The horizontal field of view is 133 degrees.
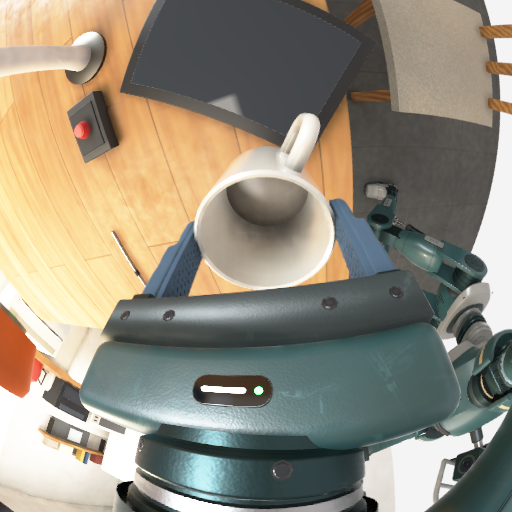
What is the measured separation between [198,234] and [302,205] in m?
0.116

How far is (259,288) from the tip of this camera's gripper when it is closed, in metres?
0.049

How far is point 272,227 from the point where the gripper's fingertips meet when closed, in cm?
7.4

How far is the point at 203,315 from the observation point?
6.5cm

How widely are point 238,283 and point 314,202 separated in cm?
9.0

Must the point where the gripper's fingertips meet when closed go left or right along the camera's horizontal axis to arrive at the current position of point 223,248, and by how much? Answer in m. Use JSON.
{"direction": "left", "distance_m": 0.032}

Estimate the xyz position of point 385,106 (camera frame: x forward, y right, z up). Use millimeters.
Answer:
(793, 648, 748)

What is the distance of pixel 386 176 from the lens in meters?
1.028

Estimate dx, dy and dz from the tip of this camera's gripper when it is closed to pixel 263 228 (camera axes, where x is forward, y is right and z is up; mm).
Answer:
(72, 1, 4)

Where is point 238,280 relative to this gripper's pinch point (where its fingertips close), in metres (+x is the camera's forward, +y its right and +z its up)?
(0.010, -0.019, -0.042)

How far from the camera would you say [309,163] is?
33.6cm

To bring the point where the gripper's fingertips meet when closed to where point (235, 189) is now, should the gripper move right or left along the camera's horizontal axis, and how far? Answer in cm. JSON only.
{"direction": "left", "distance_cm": 2.6}

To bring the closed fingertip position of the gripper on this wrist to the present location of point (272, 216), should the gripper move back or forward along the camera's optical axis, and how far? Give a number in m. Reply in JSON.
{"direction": "forward", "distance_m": 0.068}

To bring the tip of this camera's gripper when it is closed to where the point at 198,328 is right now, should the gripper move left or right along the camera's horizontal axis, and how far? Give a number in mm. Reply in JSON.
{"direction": "left", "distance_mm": 23}

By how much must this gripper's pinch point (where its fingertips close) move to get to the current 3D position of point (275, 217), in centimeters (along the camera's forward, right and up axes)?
(6.9, 1.3, 1.5)

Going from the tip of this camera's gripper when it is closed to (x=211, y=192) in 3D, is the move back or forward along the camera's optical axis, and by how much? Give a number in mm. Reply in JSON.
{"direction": "back", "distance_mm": 33}

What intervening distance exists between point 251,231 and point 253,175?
0.347 ft

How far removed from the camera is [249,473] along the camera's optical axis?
24 millimetres

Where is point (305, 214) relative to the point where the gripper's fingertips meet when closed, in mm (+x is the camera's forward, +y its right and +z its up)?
(48, 39, 14)

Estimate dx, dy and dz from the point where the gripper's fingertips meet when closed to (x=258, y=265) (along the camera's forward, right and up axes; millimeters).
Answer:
(29, -4, -32)
